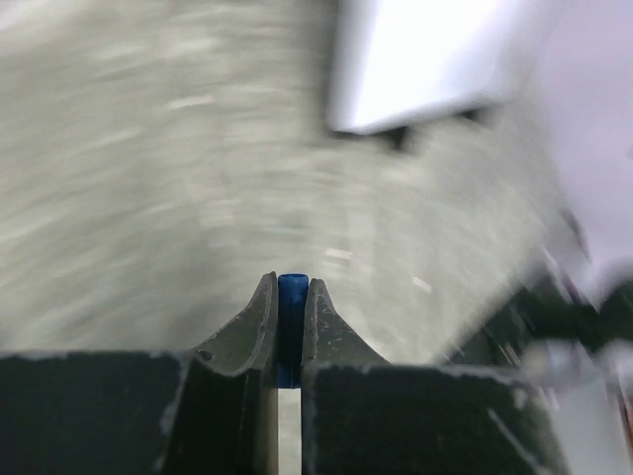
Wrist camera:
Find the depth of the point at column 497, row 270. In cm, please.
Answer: I'd say 46.4 cm.
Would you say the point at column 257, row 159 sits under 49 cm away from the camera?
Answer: Yes.
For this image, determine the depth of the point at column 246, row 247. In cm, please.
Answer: Its depth is about 24.4 cm.
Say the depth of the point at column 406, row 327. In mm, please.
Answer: 339 mm.
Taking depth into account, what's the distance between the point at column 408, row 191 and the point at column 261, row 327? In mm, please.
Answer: Straight line: 297 mm.
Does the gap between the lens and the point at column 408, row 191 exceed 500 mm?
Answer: No.
